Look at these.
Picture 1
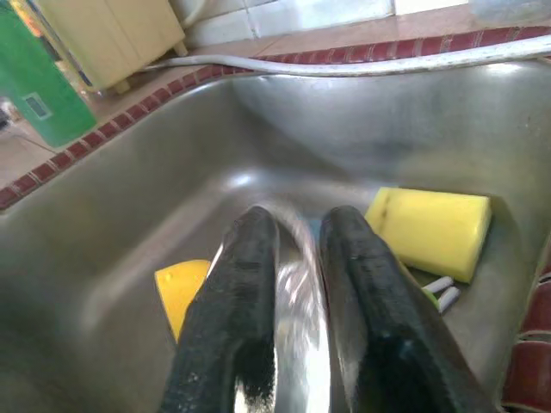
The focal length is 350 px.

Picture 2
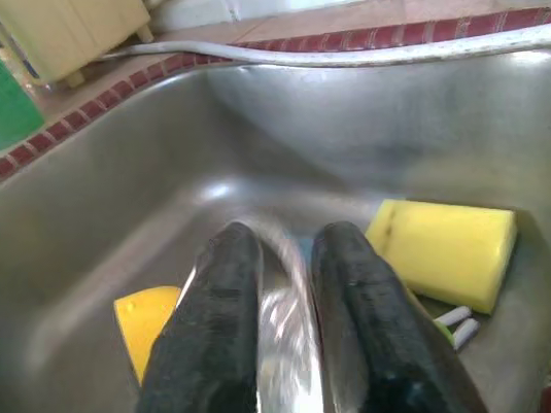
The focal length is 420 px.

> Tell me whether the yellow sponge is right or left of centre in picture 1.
right
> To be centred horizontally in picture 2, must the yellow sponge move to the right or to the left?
left
